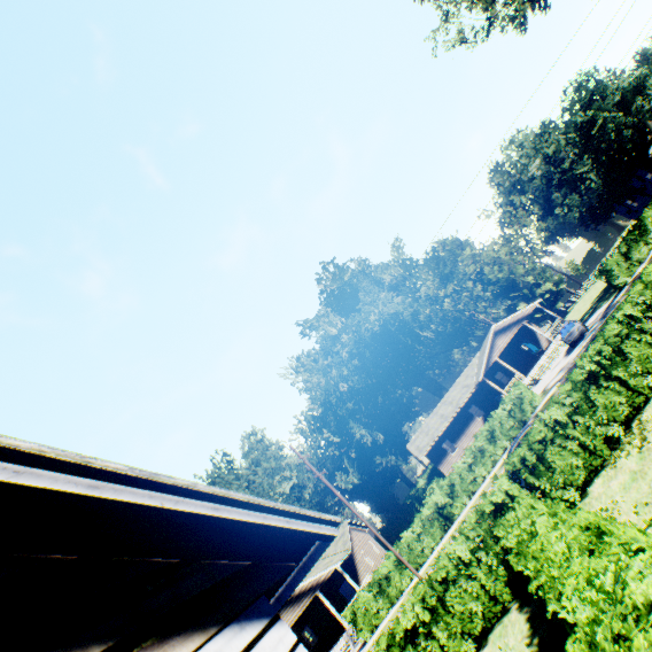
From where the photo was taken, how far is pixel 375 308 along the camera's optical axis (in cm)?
5922

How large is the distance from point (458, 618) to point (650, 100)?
42.1m

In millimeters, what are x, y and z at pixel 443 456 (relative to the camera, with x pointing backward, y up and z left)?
(-40924, -14516, -13286)

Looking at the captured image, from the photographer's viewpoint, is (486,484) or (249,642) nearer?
(249,642)

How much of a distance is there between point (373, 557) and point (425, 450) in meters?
12.1

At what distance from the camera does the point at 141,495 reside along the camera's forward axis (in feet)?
8.10

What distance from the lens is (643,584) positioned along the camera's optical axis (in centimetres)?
286

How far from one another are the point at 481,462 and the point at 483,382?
17713 millimetres

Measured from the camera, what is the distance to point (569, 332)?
98.8 feet

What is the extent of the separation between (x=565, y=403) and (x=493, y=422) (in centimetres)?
1707

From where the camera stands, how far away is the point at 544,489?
36.0 feet

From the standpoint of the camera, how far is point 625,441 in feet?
34.4

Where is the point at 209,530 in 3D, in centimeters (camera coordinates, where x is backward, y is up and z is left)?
(-313, -169, 95)

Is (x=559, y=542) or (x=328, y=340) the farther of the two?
(x=328, y=340)

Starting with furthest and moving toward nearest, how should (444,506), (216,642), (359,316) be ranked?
(359,316) > (444,506) > (216,642)

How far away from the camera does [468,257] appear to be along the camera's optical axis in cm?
6496

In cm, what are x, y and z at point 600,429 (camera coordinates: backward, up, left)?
(-1087, -314, -837)

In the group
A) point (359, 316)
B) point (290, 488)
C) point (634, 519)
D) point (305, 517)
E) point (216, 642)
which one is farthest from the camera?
point (290, 488)

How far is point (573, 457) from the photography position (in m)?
10.9

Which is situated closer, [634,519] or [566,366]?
[634,519]

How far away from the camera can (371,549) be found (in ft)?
133

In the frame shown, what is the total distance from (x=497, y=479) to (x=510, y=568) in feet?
8.31

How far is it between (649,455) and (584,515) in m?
6.01
